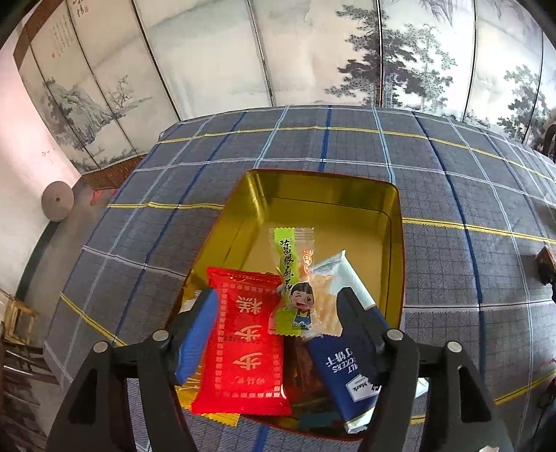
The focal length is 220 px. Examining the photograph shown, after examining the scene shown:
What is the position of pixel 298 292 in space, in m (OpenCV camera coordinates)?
(0.012, 0.039, 0.127)

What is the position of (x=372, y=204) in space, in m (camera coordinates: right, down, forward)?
(0.110, -0.026, 0.243)

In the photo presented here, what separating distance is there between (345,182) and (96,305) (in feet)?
1.242

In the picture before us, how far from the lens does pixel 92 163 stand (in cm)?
131.2

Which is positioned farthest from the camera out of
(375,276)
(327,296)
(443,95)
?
(443,95)

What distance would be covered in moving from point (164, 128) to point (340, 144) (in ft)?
3.665

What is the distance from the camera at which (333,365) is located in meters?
0.108

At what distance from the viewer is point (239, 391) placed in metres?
0.103

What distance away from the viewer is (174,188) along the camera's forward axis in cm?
35.4

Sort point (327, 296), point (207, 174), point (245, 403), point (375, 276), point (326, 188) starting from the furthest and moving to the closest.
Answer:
point (207, 174) > point (326, 188) > point (375, 276) > point (327, 296) > point (245, 403)

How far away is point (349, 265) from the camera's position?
0.152 meters

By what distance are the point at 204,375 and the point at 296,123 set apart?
0.445 m

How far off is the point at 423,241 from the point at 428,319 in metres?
0.091

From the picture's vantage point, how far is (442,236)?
0.701ft

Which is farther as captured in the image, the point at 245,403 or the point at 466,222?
the point at 466,222

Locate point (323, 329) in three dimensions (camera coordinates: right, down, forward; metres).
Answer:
(0.028, 0.063, 0.124)

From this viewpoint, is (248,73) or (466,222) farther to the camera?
(248,73)

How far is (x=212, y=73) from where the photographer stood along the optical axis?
812 mm

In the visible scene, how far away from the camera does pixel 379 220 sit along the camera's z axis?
9.55 inches

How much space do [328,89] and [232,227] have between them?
0.868 metres

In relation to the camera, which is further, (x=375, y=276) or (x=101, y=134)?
(x=101, y=134)

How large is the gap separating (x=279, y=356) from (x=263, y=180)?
19.8 centimetres

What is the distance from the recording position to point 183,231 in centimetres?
28.6
